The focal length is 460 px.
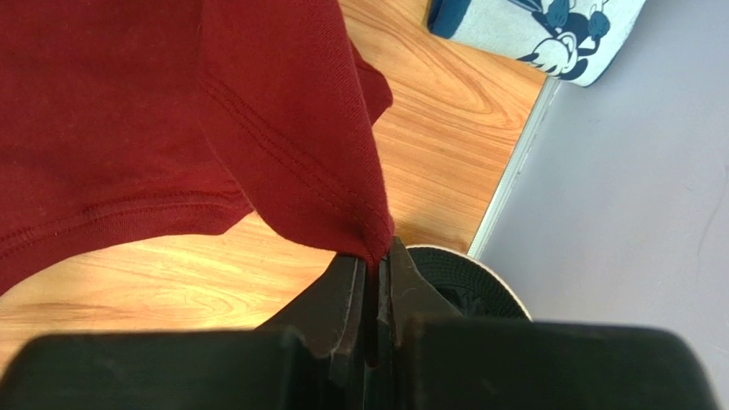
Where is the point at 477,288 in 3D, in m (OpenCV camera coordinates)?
(0.086, 0.062, 0.349)

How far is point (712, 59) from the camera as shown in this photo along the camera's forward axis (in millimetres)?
334

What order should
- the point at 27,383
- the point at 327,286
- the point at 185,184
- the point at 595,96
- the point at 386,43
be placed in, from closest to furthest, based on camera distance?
the point at 27,383, the point at 327,286, the point at 185,184, the point at 386,43, the point at 595,96

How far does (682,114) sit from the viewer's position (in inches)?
13.52

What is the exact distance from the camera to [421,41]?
0.306 meters

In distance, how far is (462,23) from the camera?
0.967ft

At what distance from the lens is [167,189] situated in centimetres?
26.6

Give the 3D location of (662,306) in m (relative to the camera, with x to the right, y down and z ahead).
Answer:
(0.216, 0.074, 0.331)

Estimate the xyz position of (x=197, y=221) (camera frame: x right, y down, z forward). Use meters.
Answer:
(-0.100, 0.010, 0.279)

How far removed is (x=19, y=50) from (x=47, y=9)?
0.076ft

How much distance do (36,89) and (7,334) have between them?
0.137 meters

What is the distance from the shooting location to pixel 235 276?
307 mm

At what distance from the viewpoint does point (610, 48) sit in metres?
0.365

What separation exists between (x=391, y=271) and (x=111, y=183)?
20.4 centimetres

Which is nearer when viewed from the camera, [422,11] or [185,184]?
[185,184]

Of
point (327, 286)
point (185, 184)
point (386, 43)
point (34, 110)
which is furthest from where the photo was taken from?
point (386, 43)

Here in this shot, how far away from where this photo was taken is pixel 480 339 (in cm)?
3.4

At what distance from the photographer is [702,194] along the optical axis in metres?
0.323

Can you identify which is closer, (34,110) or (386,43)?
(34,110)

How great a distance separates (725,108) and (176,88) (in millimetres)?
366

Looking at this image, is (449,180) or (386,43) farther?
(449,180)

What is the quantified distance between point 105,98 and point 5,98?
0.137 feet

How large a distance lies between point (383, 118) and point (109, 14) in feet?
0.554
